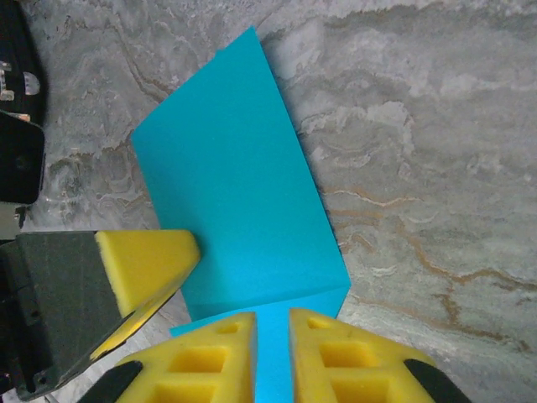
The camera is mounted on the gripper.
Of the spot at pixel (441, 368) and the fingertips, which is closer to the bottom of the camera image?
The spot at pixel (441, 368)
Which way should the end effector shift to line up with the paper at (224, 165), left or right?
Left
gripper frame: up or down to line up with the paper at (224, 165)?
Up
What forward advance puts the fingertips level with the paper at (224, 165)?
6.4 centimetres
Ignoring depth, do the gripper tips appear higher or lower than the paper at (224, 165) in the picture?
Lower
